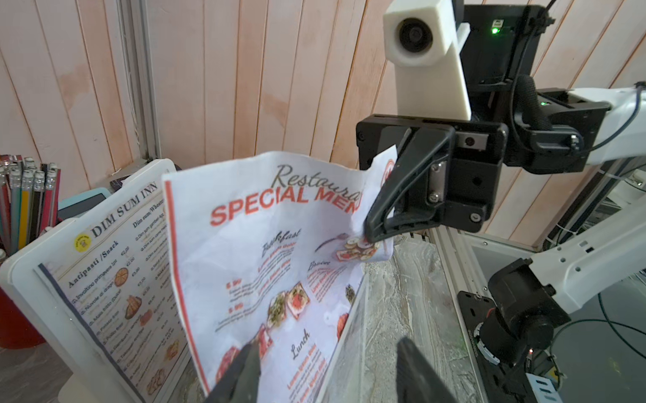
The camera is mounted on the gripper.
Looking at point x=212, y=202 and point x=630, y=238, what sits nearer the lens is point x=212, y=202.
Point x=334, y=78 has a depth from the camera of 59.2 cm.
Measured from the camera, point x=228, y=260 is 10.4 cm away.
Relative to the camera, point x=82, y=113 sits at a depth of 52.7 cm.
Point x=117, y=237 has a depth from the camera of 25.2 cm.
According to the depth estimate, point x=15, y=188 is 28.6 cm from the camera.
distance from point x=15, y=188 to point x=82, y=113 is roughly 31.2 cm
